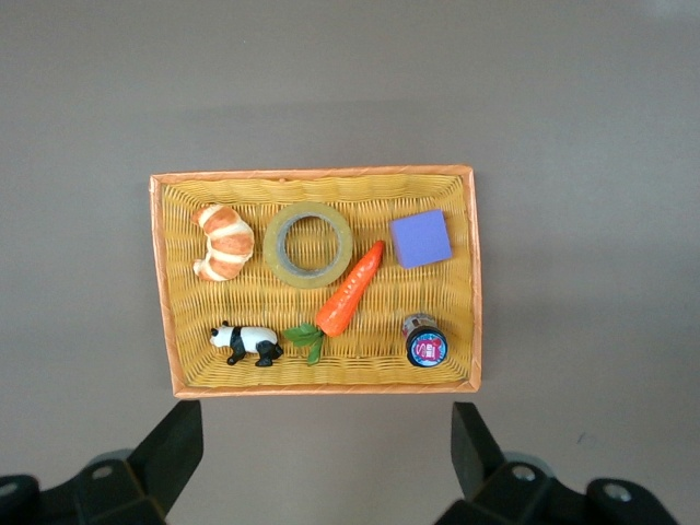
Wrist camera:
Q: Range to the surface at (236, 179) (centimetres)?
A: 51.5 centimetres.
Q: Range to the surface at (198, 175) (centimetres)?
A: 51.1 centimetres.
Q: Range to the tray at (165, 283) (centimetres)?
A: 52.9 centimetres.
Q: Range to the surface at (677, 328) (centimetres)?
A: 59.0 centimetres.
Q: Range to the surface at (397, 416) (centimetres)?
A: 60.8 centimetres.
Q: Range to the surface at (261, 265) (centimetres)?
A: 58.1 centimetres.
